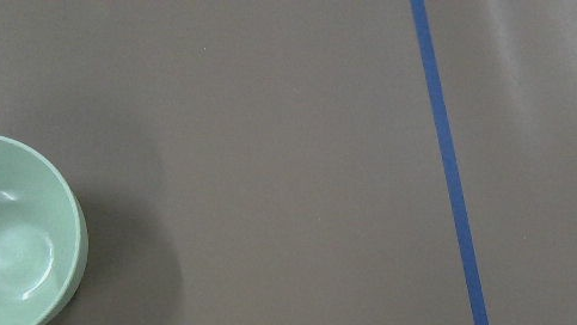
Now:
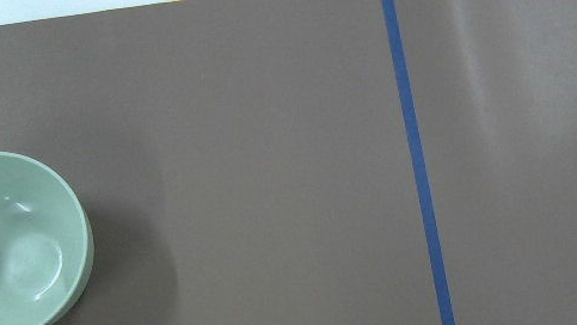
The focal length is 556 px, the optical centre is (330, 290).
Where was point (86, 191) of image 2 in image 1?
[79, 177]
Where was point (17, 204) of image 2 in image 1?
[1, 192]
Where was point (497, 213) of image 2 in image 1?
[533, 197]
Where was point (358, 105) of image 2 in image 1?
[378, 79]
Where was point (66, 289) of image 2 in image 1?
[58, 287]
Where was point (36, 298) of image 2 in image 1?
[24, 297]
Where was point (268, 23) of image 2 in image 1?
out of view
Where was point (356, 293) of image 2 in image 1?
[378, 287]
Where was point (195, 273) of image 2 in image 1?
[200, 266]
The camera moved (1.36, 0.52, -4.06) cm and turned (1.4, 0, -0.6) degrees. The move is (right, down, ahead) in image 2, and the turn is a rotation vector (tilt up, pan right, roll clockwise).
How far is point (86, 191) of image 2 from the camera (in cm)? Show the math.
Match in image 1: (79, 177)
Lens distortion: small
Without the rotation = (79, 177) rotated by (-1.4, 0, 0.6) degrees = (81, 188)
Parallax in x = 81 − 86 = -5 px, too small to triangulate
Depth ≈ 43.8 cm
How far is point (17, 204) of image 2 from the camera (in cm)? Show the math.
Match in image 1: (1, 192)
Lens distortion: small
Without the rotation = (1, 192) rotated by (-1.4, 0, 0.6) degrees = (3, 203)
Parallax in x = 3 − 17 = -14 px
Pixels from centre = 3 − 330 = -327 px
Depth = (focal length × move right − pixels from centre × move ahead) ÷ parallax = (556 × 1.36 − (-327) × (-4.06)) ÷ (-14) = (756.16 − 1327.62) ÷ (-14) = -571.46 ÷ (-14) = 40.8 cm
